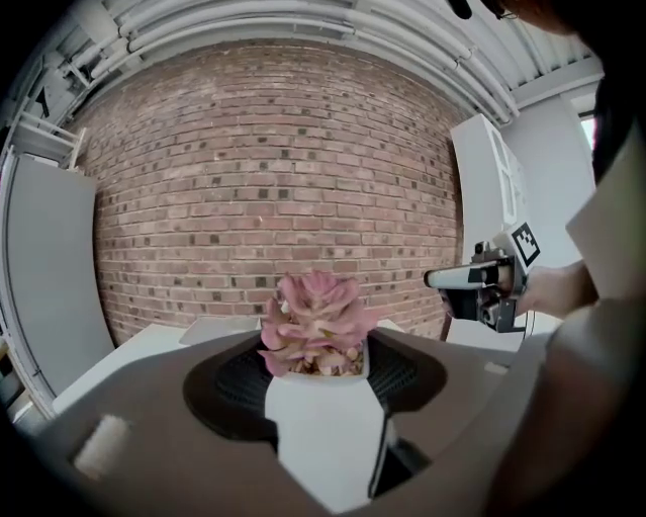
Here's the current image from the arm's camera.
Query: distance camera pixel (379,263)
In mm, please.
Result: 696 mm
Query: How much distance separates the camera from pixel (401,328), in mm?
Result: 781 mm
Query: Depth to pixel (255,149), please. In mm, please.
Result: 518 mm
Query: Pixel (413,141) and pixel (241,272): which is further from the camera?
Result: Pixel (413,141)
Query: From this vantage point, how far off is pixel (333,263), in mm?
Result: 643 mm
